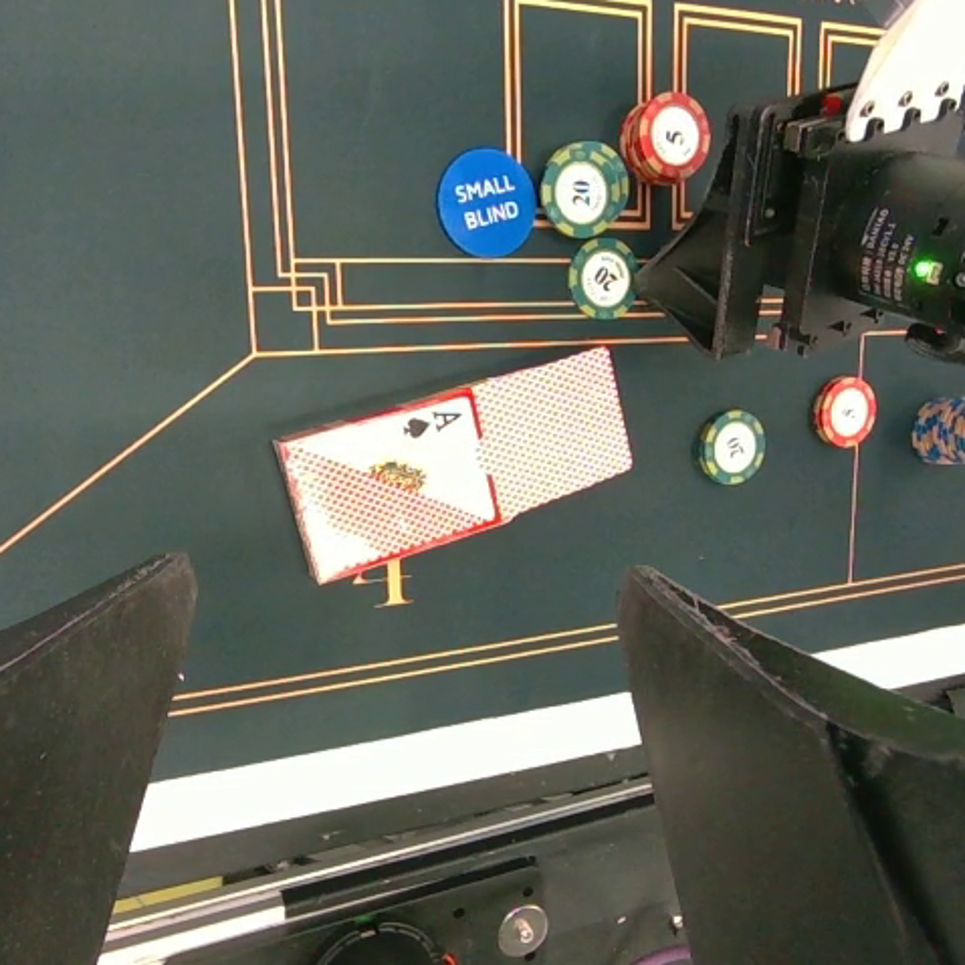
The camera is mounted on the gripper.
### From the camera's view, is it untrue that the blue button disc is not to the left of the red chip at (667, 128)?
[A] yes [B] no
[A]

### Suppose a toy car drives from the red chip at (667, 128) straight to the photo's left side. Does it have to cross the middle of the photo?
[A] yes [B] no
[A]

